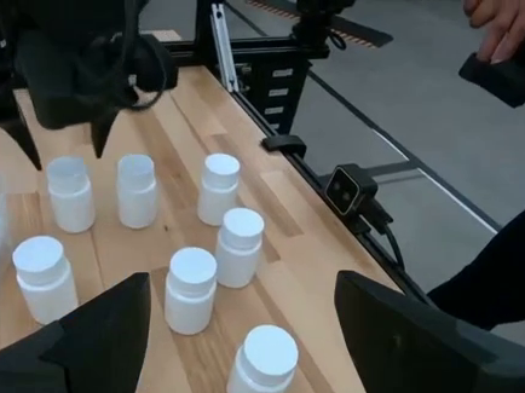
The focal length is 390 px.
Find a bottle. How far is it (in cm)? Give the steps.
Position in the image: (266, 354)
Edges: (235, 358), (288, 385)
Size in the image = √((288 − 235)² + (385 − 358)²) = 59 px
Real size ≈ 3.8 cm
Distance from the camera = focal length × real size ÷ size in the image = 390 × 3.8 ÷ 59 = 25.1 cm
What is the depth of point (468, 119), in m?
2.660
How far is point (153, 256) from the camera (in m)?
0.389
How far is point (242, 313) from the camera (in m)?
0.352
